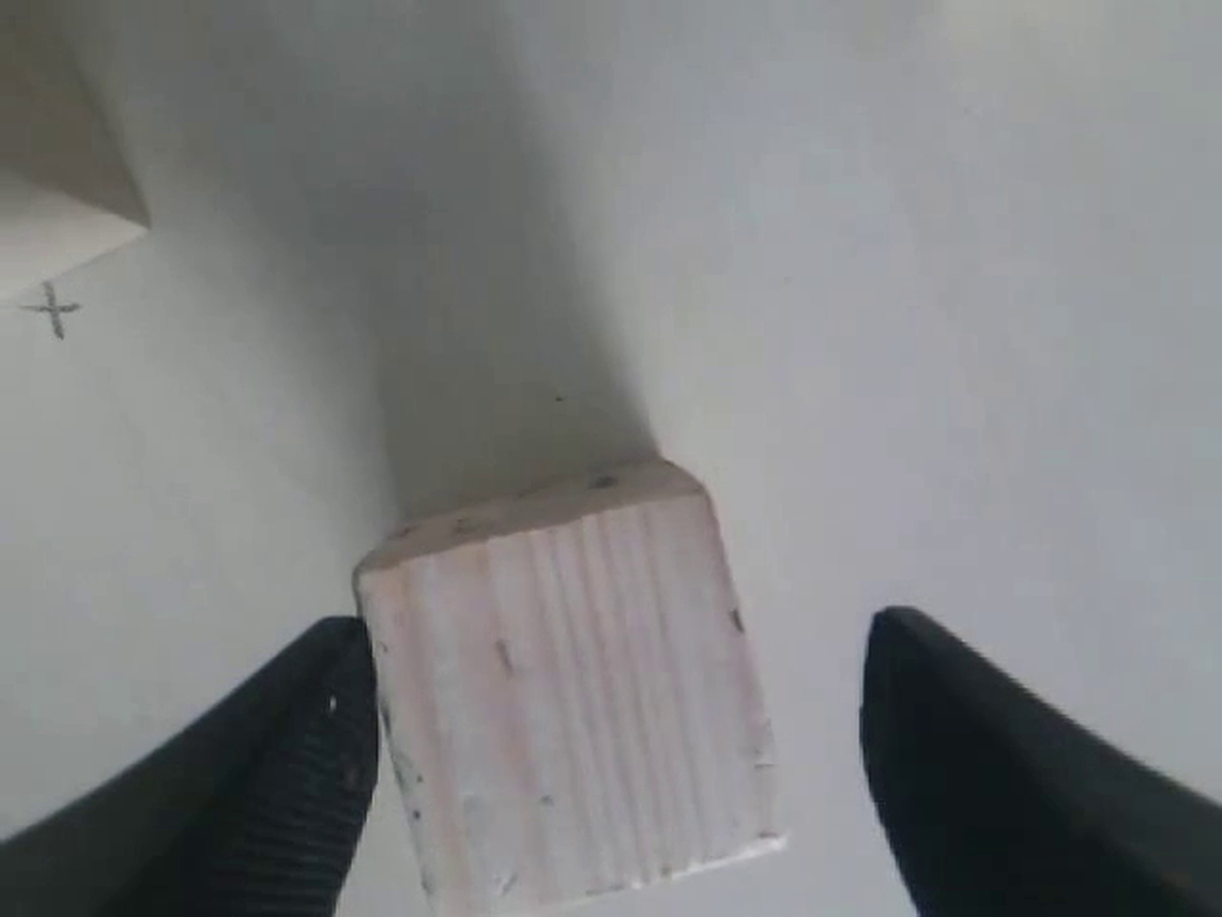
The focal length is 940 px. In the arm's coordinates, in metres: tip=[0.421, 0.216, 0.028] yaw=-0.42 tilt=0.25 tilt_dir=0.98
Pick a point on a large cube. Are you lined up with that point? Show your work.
Large cube: at (60, 193)
Going straight down, the gripper lands at: (619, 680)
Offset right in the picture: about -0.078 m
Offset up in the picture: about 0.062 m
Picture right, in the arm's axes = (cos(yaw), sin(yaw)) = (cos(-0.42), sin(-0.42)) = (0.913, -0.408)
Picture up, in the arm's axes = (-sin(yaw), cos(yaw)) = (0.408, 0.913)
Move = offset right * picture right + offset up * picture up = -0.078 * (0.913, -0.408) + 0.062 * (0.408, 0.913) = (-0.046, 0.088) m
Target = tip + move = (0.421, 0.216) + (-0.046, 0.088) = (0.375, 0.304) m
Distance to move = sqrt((-0.046)^2 + 0.088^2) = 0.099 m
Lined up (within 0.02 m)? 0.099 >= 0.02, so no
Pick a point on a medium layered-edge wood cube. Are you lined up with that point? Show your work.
Medium layered-edge wood cube: at (571, 692)
Going straight down, the gripper lands at: (619, 680)
Offset right in the picture: about -0.007 m
Offset up in the picture: about -0.002 m
Picture right, in the arm's axes = (cos(yaw), sin(yaw)) = (cos(-0.42), sin(-0.42)) = (0.913, -0.408)
Picture up, in the arm's axes = (-sin(yaw), cos(yaw)) = (0.408, 0.913)
Move = offset right * picture right + offset up * picture up = -0.007 * (0.913, -0.408) + (-0.002) * (0.408, 0.913) = (-0.007, 0.001) m
Target = tip + move = (0.421, 0.216) + (-0.007, 0.001) = (0.414, 0.217) m
Distance to move = sqrt((-0.007)^2 + 0.001^2) = 0.007 m
Lined up (within 0.02 m)? 0.007 < 0.02, so yes
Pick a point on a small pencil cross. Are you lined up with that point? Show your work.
Small pencil cross: at (56, 308)
Going straight down, the gripper lands at: (619, 680)
Offset right in the picture: about -0.094 m
Offset up in the picture: about 0.047 m
Picture right, in the arm's axes = (cos(yaw), sin(yaw)) = (cos(-0.42), sin(-0.42)) = (0.913, -0.408)
Picture up, in the arm's axes = (-sin(yaw), cos(yaw)) = (0.408, 0.913)
Move = offset right * picture right + offset up * picture up = -0.094 * (0.913, -0.408) + 0.047 * (0.408, 0.913) = (-0.067, 0.081) m
Target = tip + move = (0.421, 0.216) + (-0.067, 0.081) = (0.354, 0.297) m
Distance to move = sqrt((-0.067)^2 + 0.081^2) = 0.105 m
Lined up (within 0.02 m)? 0.105 >= 0.02, so no
